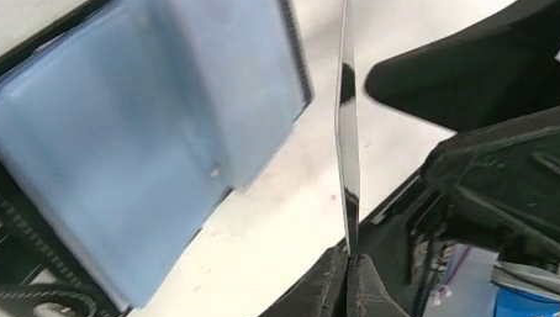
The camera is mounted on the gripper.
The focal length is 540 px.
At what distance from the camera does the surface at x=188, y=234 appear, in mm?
234 mm, roughly.
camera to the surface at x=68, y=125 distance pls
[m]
About 0.181 m from the camera.
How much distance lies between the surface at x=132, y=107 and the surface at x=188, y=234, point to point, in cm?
~6.2 cm
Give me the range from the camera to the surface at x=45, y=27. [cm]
That's 18.1 cm.
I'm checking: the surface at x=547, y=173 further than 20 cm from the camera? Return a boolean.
false
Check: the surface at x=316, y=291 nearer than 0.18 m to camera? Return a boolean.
true
